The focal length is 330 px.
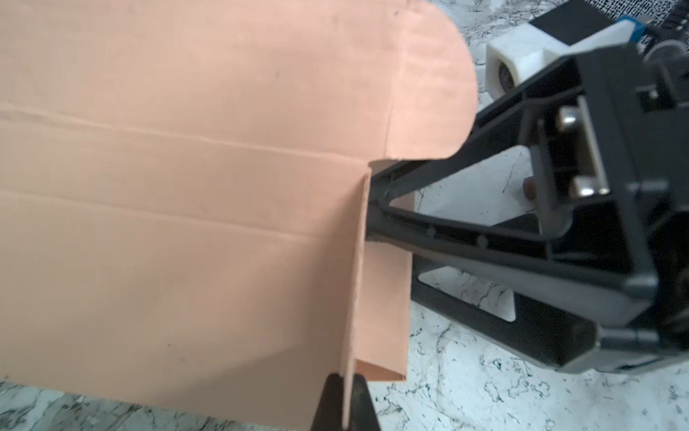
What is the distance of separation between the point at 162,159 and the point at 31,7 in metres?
0.042

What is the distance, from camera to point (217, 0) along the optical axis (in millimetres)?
69

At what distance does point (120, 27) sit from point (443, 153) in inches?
3.27

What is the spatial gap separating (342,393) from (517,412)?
5.55 inches

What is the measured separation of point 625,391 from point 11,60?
29.3cm

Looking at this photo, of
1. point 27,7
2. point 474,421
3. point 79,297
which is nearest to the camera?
point 27,7

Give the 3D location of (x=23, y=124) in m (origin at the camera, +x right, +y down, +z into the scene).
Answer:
(-0.086, -0.023, 0.085)

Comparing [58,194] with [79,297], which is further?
[79,297]

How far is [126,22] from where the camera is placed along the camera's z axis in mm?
73

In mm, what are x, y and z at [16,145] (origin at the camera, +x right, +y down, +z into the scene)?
(-90, -18, 87)

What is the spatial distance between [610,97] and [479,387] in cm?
14.7

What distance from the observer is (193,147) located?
0.271 ft

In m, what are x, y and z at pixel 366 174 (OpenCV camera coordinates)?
(0.006, -0.010, 0.083)

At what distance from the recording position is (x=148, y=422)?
15.4 centimetres

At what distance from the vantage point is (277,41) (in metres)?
0.072

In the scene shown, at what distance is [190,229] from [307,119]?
0.046m

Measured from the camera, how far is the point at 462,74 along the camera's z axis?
3.05 inches

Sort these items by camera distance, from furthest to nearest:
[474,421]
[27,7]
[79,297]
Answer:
[474,421], [79,297], [27,7]

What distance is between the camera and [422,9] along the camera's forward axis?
0.071m

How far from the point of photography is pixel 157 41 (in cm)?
7.3

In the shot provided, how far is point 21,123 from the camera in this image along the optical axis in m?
0.085

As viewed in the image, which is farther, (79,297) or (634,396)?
(634,396)

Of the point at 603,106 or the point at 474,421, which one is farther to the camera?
the point at 474,421
